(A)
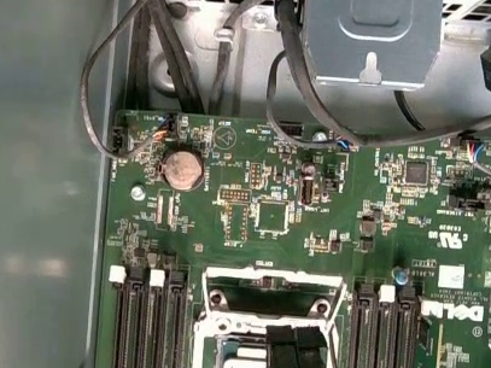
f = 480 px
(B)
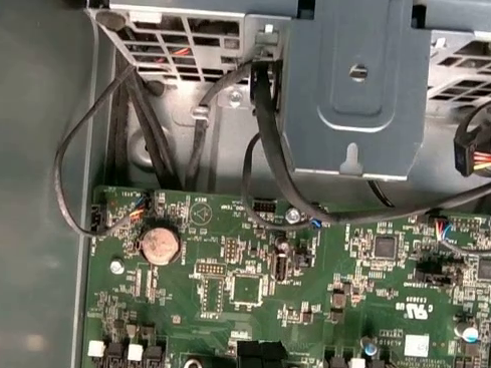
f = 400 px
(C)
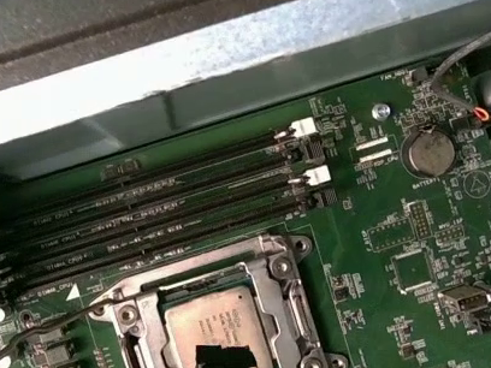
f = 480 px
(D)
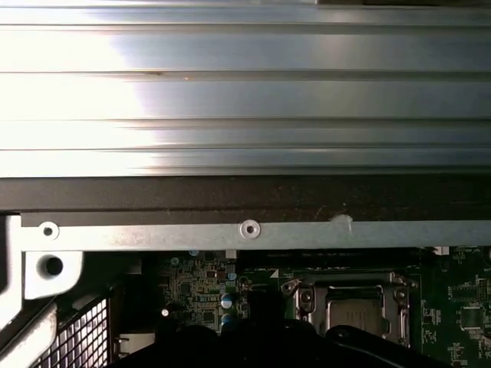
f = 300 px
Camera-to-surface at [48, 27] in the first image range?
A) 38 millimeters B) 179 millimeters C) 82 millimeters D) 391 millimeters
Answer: B
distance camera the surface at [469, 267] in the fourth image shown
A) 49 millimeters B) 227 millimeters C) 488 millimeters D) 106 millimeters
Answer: B
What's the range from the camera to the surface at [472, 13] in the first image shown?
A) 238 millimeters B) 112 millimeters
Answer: A
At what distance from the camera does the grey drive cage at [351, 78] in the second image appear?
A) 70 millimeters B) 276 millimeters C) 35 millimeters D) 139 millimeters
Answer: D
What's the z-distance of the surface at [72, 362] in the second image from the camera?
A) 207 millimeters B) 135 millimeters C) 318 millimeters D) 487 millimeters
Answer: A
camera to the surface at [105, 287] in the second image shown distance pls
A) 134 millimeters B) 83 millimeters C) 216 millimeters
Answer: C
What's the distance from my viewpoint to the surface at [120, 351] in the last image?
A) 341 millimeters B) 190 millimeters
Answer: B
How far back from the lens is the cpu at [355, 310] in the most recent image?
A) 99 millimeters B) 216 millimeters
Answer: B
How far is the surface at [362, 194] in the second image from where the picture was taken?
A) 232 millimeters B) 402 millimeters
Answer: A
